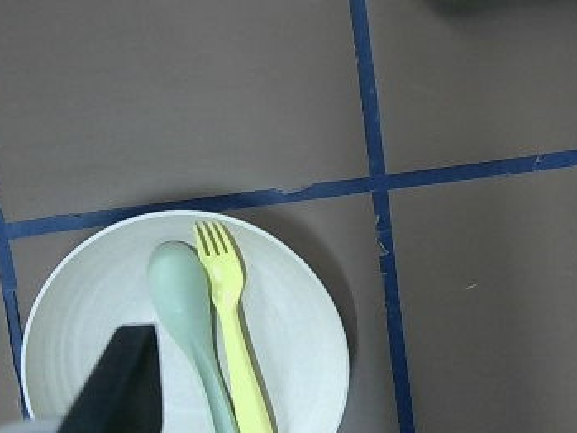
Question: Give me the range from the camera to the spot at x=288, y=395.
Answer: 50.8 cm.

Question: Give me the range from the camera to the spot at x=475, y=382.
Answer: 50.2 cm.

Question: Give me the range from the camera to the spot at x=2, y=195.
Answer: 49.3 cm.

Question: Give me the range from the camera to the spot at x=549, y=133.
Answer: 46.8 cm.

